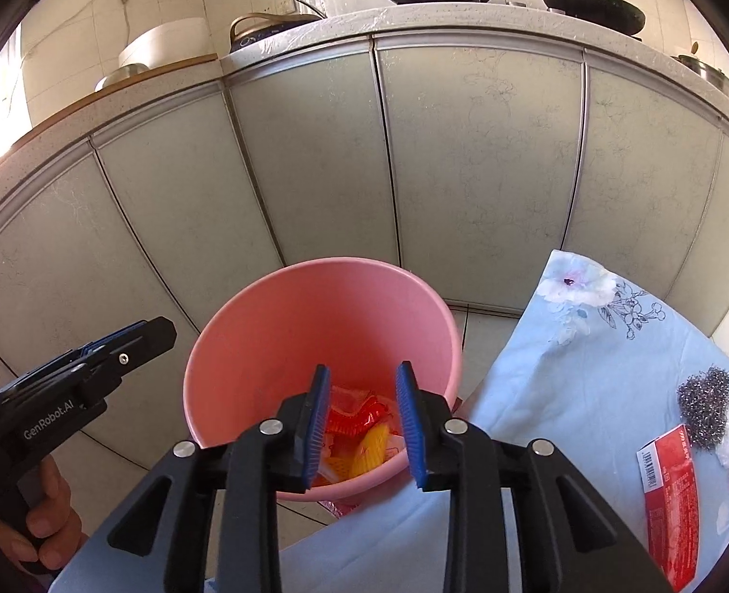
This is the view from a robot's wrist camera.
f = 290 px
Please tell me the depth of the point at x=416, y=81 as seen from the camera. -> About 43.4 cm.
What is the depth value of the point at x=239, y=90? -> About 53.1 cm.
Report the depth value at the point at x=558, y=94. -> About 34.4 cm.
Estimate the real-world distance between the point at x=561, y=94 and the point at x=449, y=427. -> About 58.0 cm.
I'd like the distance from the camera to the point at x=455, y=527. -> About 4.7 cm.
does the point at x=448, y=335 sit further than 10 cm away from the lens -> Yep.
